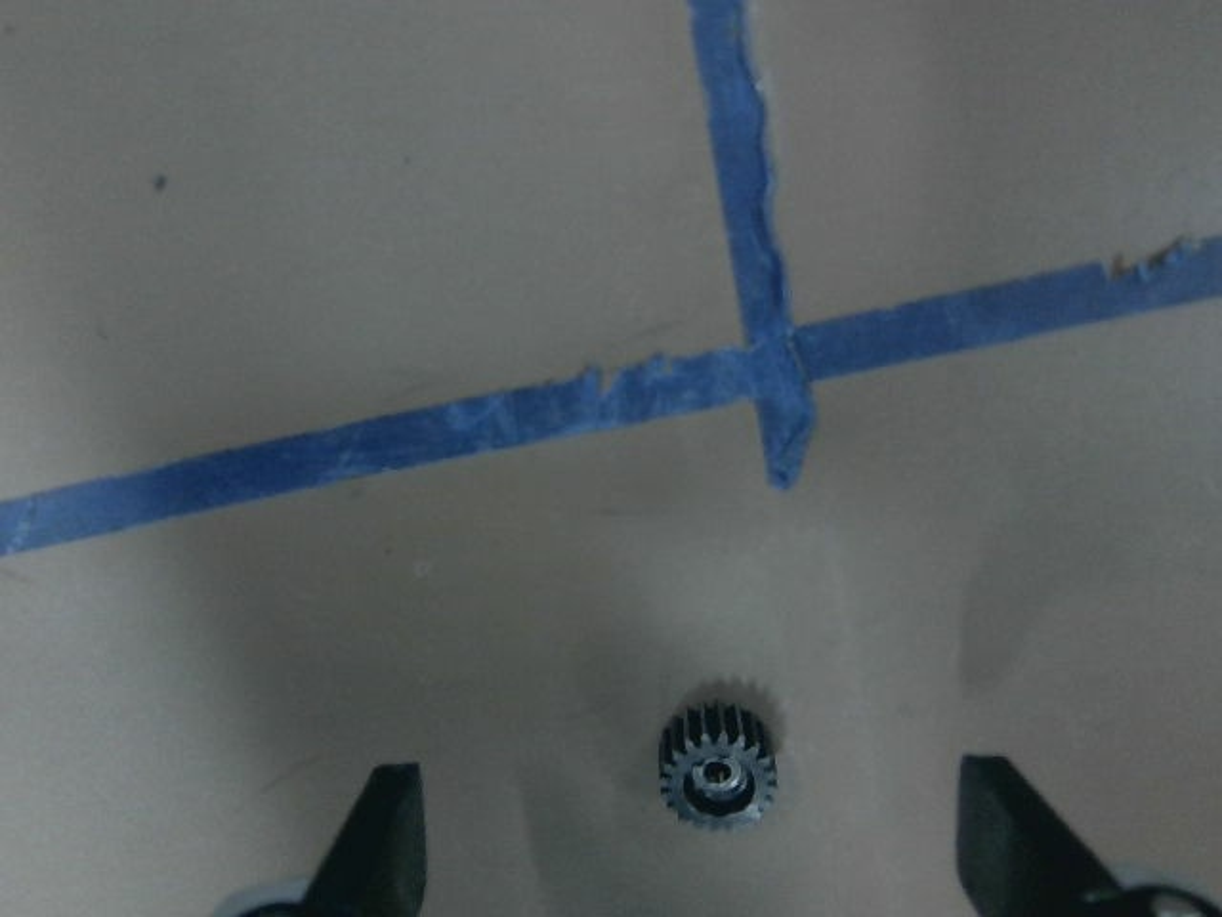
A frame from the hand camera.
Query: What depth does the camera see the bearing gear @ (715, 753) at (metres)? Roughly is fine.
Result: Around 0.16m.
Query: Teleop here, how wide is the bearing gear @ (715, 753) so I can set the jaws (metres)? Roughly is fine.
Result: I'd say 0.02m.
